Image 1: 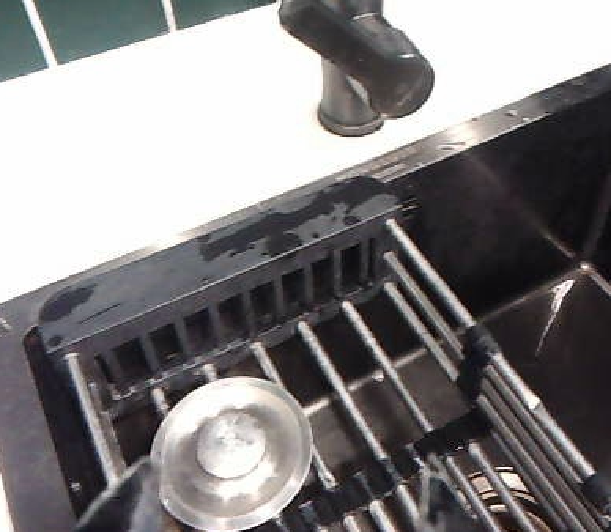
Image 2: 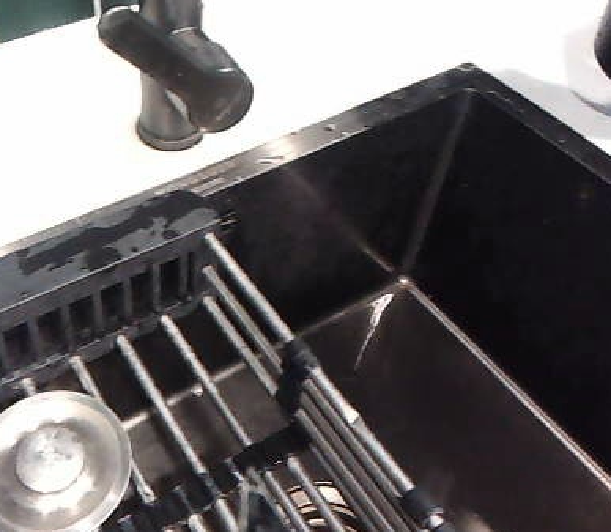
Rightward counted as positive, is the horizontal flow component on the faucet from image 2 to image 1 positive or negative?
positive
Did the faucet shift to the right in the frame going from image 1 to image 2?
no
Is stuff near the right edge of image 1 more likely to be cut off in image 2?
no
